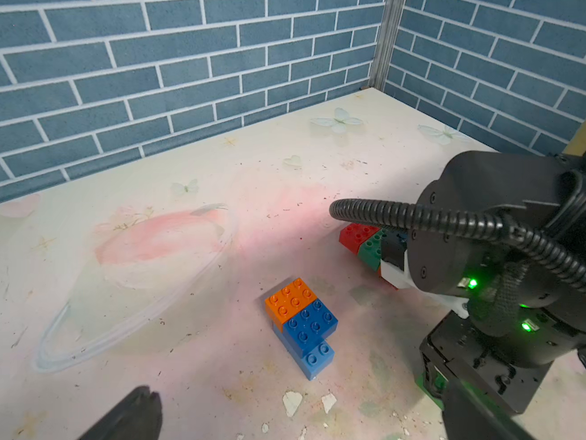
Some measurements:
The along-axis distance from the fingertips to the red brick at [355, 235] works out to 27.0 centimetres.
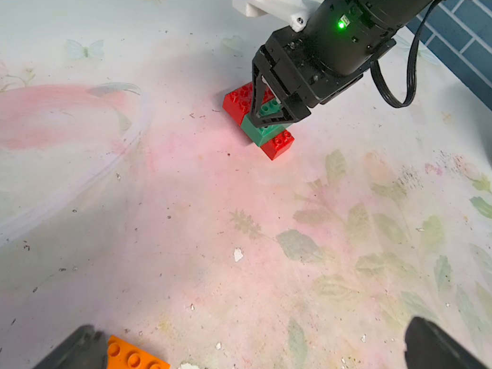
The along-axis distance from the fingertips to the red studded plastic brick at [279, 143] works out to 25.4 centimetres.
